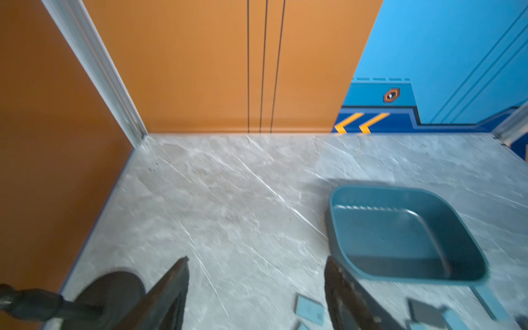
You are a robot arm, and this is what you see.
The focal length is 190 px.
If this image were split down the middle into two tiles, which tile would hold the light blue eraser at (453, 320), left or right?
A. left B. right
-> B. right
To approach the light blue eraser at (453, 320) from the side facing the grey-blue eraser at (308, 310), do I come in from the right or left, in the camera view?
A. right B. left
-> B. left
